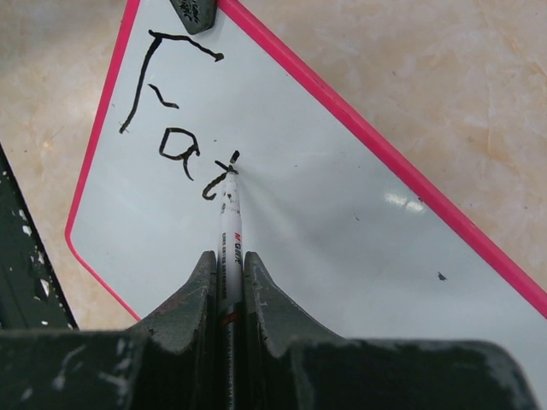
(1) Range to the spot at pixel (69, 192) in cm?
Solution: 36.0
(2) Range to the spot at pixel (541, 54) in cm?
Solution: 39.5
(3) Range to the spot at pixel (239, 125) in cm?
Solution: 17.0
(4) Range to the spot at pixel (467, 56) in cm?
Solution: 39.0
